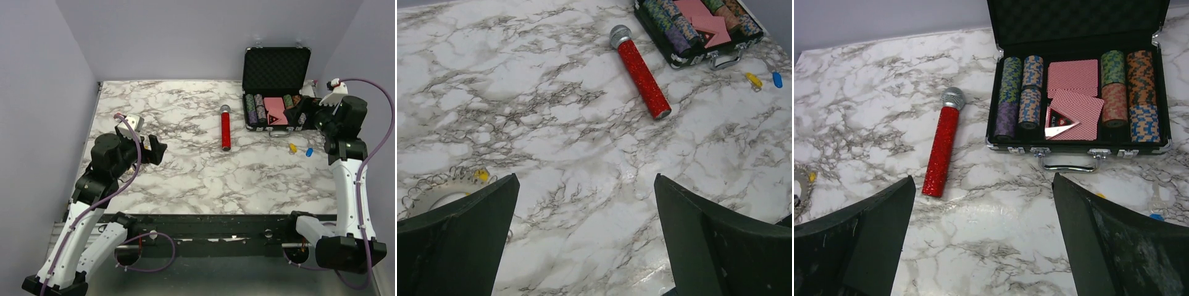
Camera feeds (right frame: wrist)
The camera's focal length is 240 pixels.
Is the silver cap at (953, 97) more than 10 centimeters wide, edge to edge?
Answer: Nope
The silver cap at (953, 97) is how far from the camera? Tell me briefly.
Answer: Maybe 49.6 centimeters.
